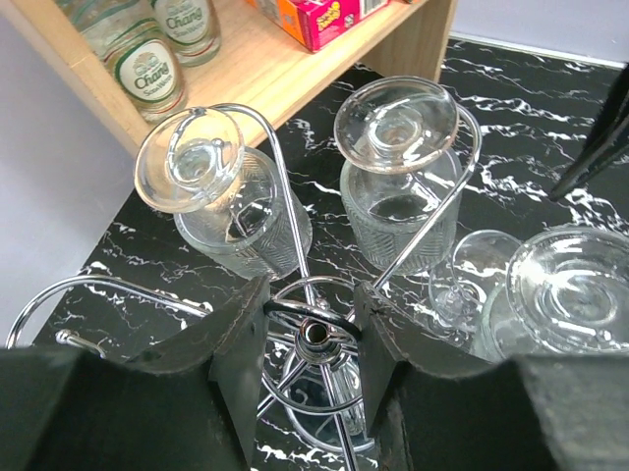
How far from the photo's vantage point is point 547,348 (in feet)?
0.446

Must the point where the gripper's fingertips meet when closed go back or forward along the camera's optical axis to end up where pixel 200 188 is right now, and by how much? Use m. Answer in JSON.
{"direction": "forward", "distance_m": 0.033}

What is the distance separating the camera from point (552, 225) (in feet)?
1.646

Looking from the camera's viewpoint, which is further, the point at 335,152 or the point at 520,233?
the point at 335,152

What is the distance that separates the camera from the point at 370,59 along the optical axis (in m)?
0.631

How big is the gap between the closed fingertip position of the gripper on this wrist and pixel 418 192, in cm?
8.8

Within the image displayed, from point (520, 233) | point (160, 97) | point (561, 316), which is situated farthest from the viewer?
point (520, 233)

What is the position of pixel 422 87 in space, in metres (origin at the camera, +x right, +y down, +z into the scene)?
(0.050, -0.072, 0.181)

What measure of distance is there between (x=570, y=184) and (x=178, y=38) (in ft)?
1.110

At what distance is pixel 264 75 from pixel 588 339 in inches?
13.32

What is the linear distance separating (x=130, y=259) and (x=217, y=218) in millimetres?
404

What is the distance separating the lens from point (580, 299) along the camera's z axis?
0.473ft

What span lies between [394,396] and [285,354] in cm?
41.7

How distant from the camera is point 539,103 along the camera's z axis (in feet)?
1.905

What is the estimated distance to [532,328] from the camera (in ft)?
0.459

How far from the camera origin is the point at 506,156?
1.806 ft

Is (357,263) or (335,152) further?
(335,152)

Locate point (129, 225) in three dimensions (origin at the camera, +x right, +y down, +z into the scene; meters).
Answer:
(-0.280, -0.021, 0.572)

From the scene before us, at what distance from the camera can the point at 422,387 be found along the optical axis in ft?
0.187

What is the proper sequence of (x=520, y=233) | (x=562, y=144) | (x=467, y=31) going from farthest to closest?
(x=467, y=31) → (x=562, y=144) → (x=520, y=233)

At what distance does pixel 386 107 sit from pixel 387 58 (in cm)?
47.3

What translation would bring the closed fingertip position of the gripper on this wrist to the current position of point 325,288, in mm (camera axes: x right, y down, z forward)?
(15, 46, 353)

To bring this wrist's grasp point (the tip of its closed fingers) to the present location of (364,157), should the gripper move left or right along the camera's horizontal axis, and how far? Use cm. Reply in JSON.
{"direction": "right", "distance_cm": 2.4}

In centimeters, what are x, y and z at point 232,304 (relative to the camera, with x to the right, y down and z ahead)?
(-2.4, 1.9, 11.1)

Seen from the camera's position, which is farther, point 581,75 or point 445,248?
point 581,75

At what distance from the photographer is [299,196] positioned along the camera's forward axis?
560mm

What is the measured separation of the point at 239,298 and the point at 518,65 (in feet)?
2.225
